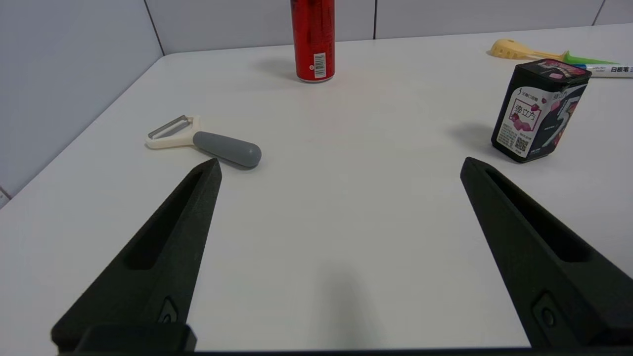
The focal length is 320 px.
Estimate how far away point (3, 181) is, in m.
0.296
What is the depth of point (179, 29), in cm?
58.4
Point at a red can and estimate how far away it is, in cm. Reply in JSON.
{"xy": [315, 62], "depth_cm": 44.0}
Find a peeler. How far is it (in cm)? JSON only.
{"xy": [238, 151], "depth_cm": 30.3}
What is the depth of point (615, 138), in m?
0.318
